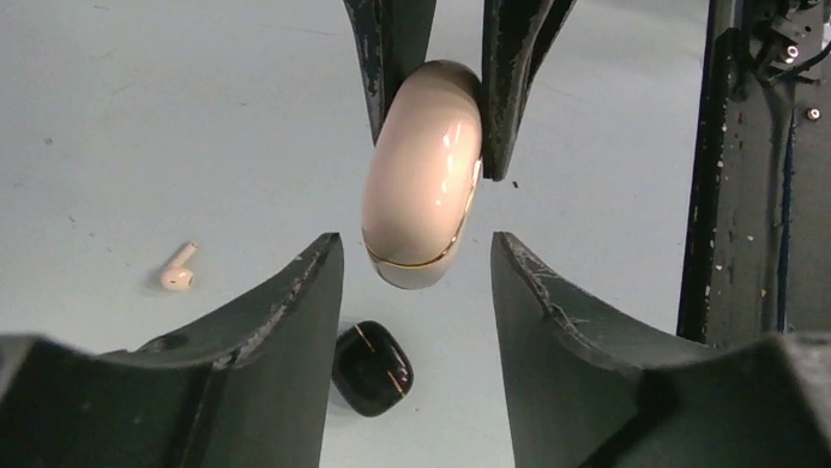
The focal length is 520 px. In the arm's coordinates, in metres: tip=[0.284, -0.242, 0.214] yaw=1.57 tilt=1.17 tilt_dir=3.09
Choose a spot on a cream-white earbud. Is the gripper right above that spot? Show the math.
Cream-white earbud: pixel (425, 161)
Where the gripper would land: (417, 246)
Error right in the image ≈ -0.004 m
Error up in the image ≈ 0.010 m
Image right, in the arm's axes = (cos(yaw), sin(yaw)) = (cos(1.57), sin(1.57)) = (0.001, 1.000)
Image up, in the arm's axes = (-sin(yaw), cos(yaw)) = (-1.000, 0.001)
Move = error right · image right + error up · image up = -0.004 · (0.001, 1.000) + 0.010 · (-1.000, 0.001) = (-0.010, -0.004) m
Goal = tip + move = (0.284, -0.242) + (-0.010, -0.004) = (0.274, -0.246) m
Length of the move = √((-0.010)² + (-0.004)²) = 0.011 m
Lined up (within 0.02 m)? 0.011 < 0.02, so yes
